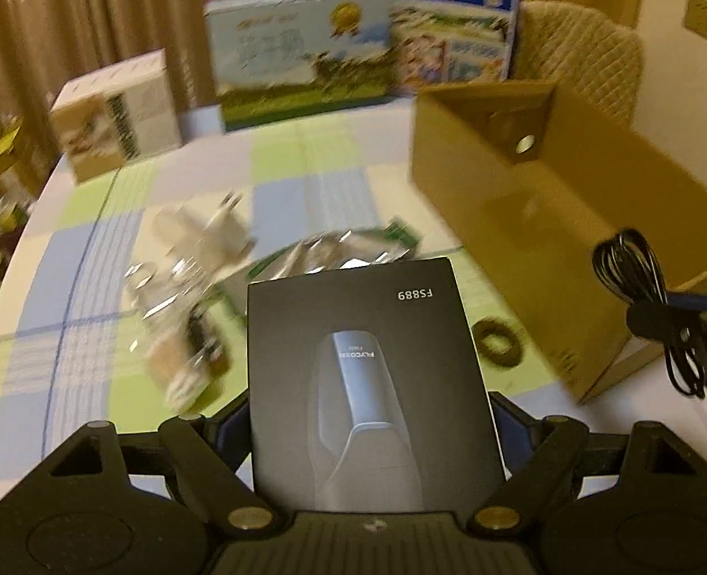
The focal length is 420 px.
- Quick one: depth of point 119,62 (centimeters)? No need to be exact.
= 115
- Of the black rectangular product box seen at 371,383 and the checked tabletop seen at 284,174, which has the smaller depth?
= black rectangular product box
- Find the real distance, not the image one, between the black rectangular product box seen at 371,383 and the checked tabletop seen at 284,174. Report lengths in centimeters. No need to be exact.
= 44
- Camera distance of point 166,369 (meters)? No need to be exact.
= 0.32
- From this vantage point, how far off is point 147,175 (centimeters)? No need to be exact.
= 54
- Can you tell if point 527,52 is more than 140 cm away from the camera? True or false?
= False
